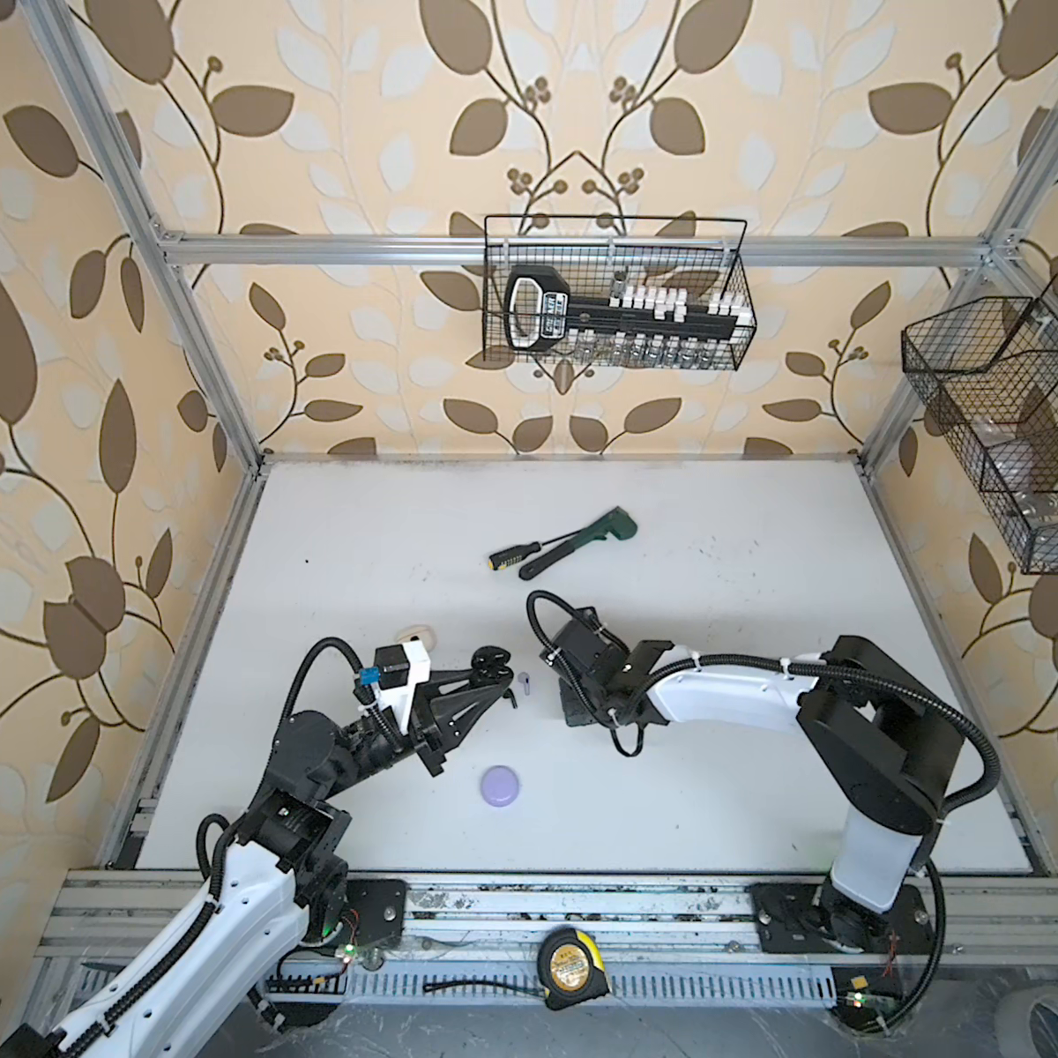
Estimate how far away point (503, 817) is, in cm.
82.8
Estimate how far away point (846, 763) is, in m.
0.469
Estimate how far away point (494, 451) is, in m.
1.252
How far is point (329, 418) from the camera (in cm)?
118.5
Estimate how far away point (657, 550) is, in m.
1.088
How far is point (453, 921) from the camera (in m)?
0.761
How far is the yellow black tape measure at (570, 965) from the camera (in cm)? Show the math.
Endpoints: (538, 972), (603, 958)
Actual span ≈ 7.1 cm
Span in the image = √((603 - 538)² + (972 - 958)²) = 66 px
Focal length ≈ 650 px
Depth = focal length · actual span / span in the image = 650 · 7.1 / 66 = 69.9 cm
